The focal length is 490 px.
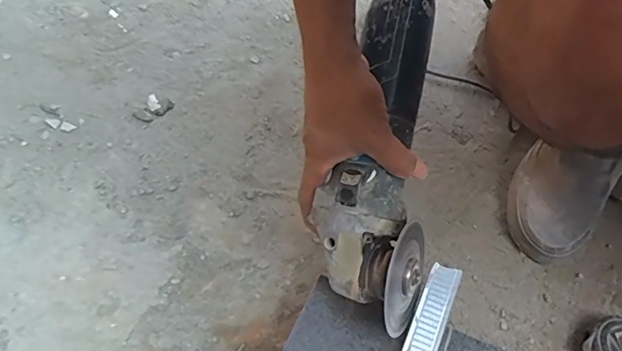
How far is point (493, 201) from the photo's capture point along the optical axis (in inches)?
23.21

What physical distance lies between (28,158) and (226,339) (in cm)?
30.9

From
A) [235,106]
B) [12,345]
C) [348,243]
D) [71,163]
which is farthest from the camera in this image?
[235,106]

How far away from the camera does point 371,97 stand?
1.214 feet

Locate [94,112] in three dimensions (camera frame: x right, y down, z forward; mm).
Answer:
(-259, -76, 645)

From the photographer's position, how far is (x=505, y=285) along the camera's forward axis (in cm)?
52.6

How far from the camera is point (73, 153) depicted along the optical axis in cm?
60.8

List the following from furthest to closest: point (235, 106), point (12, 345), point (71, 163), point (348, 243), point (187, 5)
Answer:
point (187, 5)
point (235, 106)
point (71, 163)
point (12, 345)
point (348, 243)

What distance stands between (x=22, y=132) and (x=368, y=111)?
44.7cm

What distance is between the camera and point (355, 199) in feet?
1.245

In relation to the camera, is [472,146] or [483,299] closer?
[483,299]

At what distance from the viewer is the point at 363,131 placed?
37.2cm

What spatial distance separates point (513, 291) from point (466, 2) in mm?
526

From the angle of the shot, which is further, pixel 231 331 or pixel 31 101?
pixel 31 101

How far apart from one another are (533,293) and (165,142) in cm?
46.8

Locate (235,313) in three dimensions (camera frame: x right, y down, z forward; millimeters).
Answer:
(-73, 140, 507)

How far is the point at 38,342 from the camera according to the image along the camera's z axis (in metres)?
0.471

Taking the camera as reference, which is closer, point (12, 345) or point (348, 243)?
point (348, 243)

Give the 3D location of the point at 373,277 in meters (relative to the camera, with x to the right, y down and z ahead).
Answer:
(0.051, 0.080, 0.379)

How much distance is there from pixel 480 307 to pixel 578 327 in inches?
4.33

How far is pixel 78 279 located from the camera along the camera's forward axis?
51.1 cm

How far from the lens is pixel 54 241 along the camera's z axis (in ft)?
1.747

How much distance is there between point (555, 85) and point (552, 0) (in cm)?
3.5
